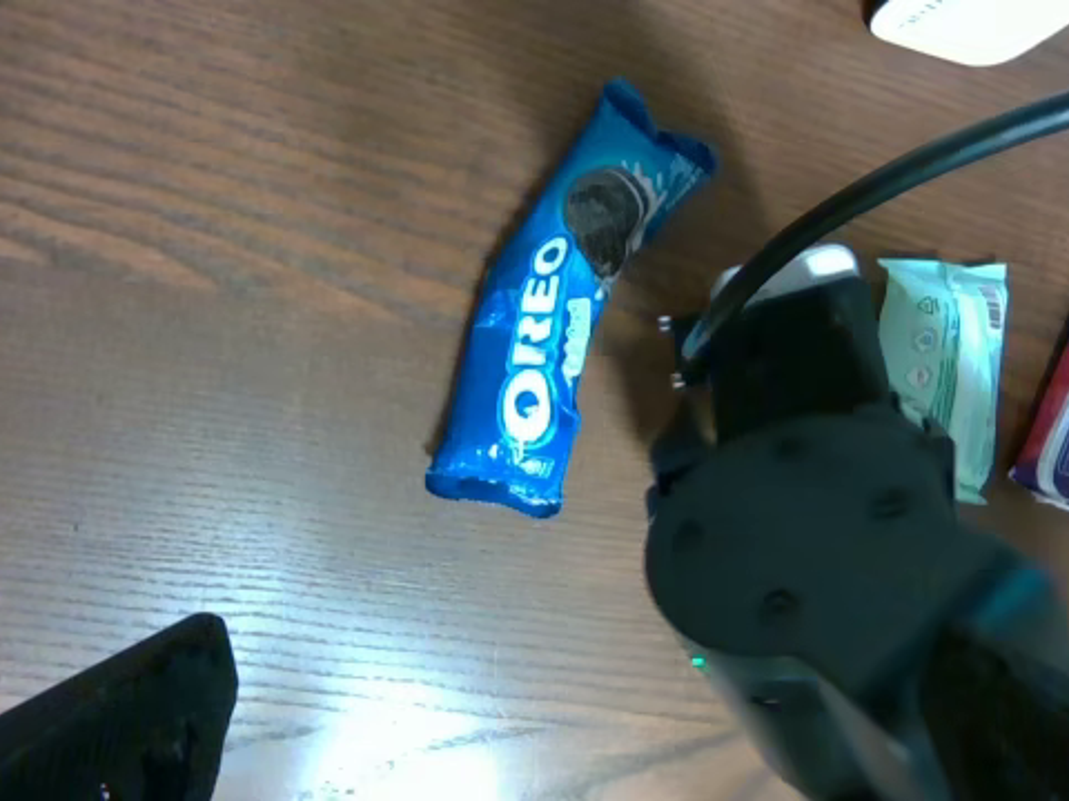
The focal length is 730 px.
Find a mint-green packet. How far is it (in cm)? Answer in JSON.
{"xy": [947, 299], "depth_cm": 35.6}
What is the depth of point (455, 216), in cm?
31.5
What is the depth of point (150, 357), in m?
0.29
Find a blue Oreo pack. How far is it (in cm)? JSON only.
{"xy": [635, 167], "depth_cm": 30.3}
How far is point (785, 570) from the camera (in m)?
0.13
